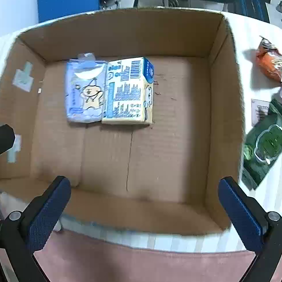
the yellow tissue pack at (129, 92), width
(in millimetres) Probably around 67 mm.
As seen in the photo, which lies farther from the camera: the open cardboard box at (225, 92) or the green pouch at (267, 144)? The green pouch, it's more distant.
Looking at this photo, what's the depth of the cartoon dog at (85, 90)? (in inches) 10.7 in.
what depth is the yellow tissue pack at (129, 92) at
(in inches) Approximately 9.7 in.
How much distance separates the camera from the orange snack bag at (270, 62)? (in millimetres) Its depth is about 238 mm.
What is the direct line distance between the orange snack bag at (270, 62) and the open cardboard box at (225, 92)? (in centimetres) Roughly 14.0 cm in a straight line.
